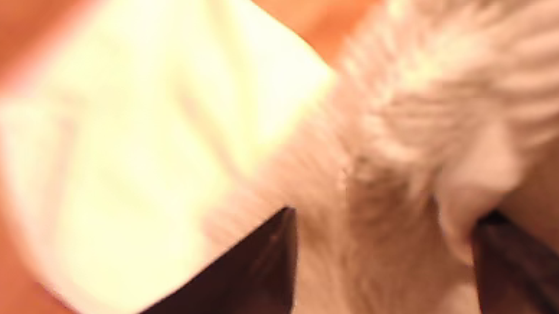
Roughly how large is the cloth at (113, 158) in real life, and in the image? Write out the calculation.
Real size: about 20.0 cm
Edge pixels: (20, 244), (269, 16)
Size in pixels = sqrt((269 - 20)^2 + (244 - 16)^2) = 338 px
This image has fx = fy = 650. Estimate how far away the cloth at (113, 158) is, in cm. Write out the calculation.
Distance = focal length * real size / size in pixels = 650 * 20.0 / 338 = 38.5 cm
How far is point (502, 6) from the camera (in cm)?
9.7
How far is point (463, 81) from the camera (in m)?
0.102
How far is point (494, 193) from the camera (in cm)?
11.0
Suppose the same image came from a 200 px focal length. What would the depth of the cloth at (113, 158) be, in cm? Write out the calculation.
Distance = focal length * real size / size in pixels = 200 * 20.0 / 338 = 11.8 cm
